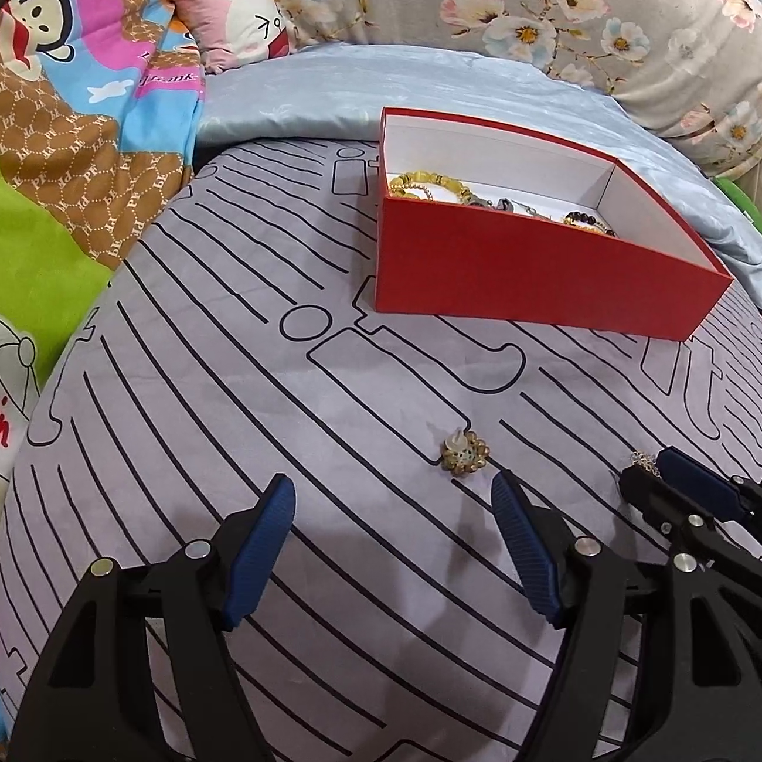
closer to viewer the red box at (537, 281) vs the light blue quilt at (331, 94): The red box
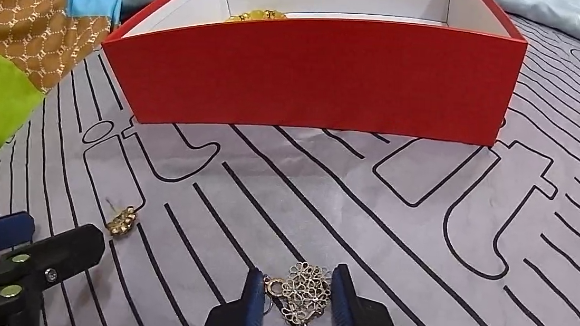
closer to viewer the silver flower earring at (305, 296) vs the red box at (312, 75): The silver flower earring
